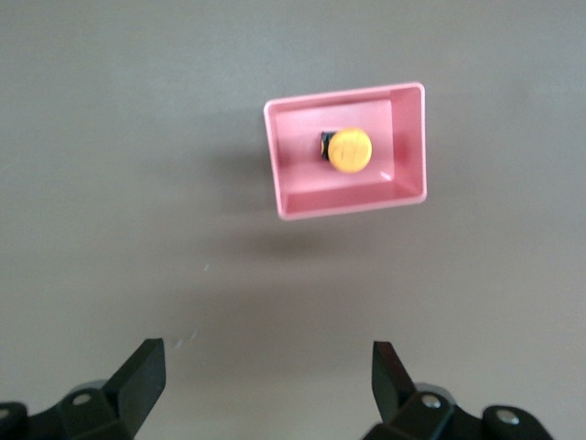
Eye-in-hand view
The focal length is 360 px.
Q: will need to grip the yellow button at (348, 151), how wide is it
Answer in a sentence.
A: To fit around the yellow button at (348, 151), the fingers should spread 4.0 centimeters.
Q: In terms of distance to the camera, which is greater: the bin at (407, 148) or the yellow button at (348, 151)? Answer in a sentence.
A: Comparing the bin at (407, 148) with the yellow button at (348, 151), the object at greater depth is the bin.
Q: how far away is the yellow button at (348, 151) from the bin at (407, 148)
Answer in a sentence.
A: Between the bin at (407, 148) and the yellow button at (348, 151), the distance is 8.5 centimeters.
